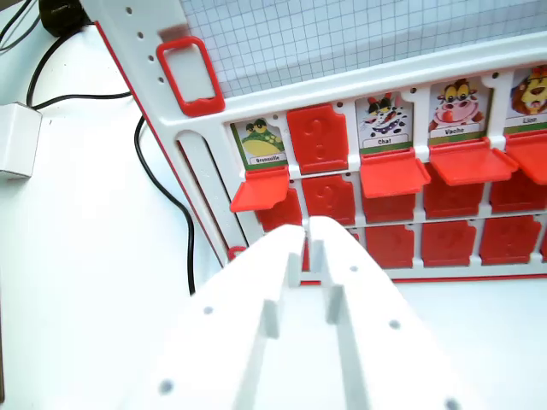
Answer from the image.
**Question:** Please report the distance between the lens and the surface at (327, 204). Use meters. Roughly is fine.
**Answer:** The distance from the camera to the surface at (327, 204) comes out to 0.17 metres.

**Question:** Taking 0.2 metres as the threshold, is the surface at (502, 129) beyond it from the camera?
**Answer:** No

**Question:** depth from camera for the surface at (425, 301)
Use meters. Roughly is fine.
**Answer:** The distance between the lens and the surface at (425, 301) is 0.20 metres.

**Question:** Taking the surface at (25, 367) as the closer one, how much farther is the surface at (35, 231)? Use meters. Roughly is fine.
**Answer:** Along the depth axis, the surface at (35, 231) lies beyond the surface at (25, 367) by 0.05 metres.

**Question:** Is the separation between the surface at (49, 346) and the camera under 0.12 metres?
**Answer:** No

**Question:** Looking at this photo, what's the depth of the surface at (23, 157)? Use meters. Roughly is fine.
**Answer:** Seen from the camera, the surface at (23, 157) lies at a depth of 0.32 metres.

